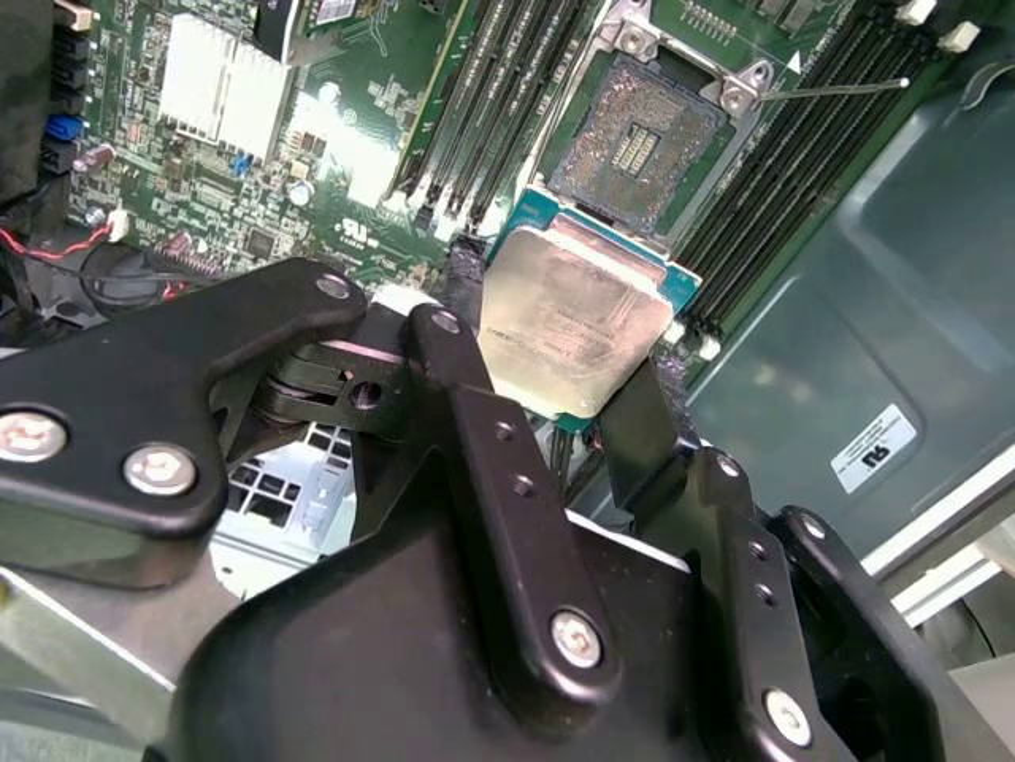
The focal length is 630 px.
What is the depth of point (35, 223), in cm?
26.4
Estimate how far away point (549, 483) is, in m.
0.081
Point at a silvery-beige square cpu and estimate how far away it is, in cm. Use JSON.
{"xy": [579, 310], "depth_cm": 14.3}
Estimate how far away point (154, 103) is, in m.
0.257
